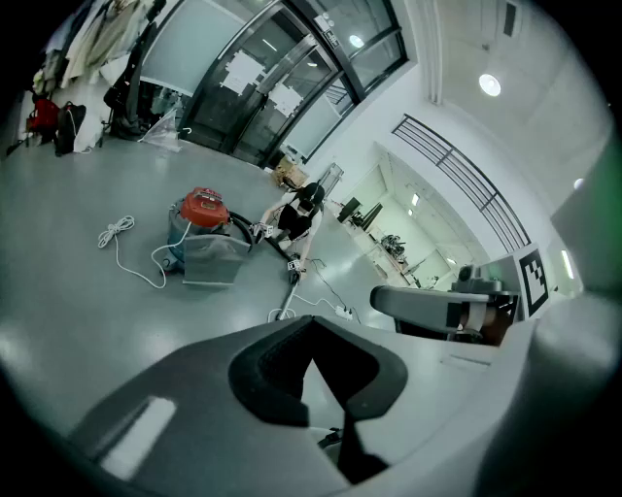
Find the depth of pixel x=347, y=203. approx. 5.26 meters
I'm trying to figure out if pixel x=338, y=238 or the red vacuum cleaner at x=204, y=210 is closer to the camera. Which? the red vacuum cleaner at x=204, y=210
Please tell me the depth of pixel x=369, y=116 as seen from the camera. approx. 2.71 meters
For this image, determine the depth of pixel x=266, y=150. approx. 2.57 meters
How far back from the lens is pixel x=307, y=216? approx. 1.33 meters
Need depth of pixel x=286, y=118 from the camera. approx. 2.20 meters
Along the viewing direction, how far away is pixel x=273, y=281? approx. 1.13 meters
